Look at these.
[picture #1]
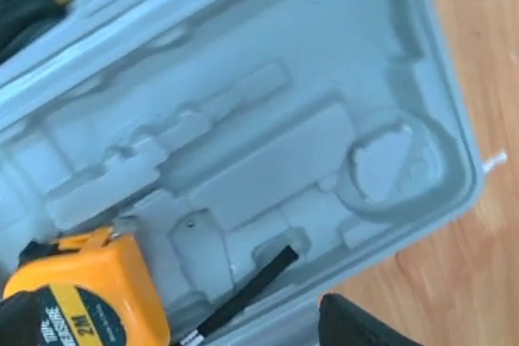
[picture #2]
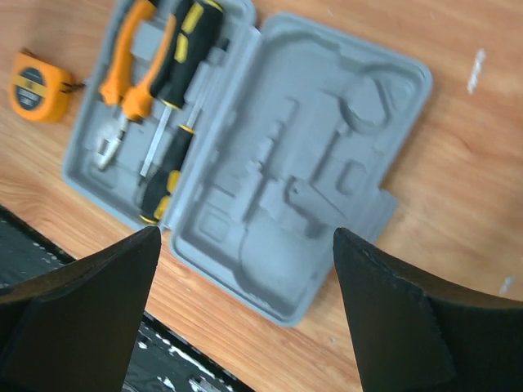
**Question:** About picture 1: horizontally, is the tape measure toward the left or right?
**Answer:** Left.

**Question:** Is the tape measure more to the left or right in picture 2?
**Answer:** Left.

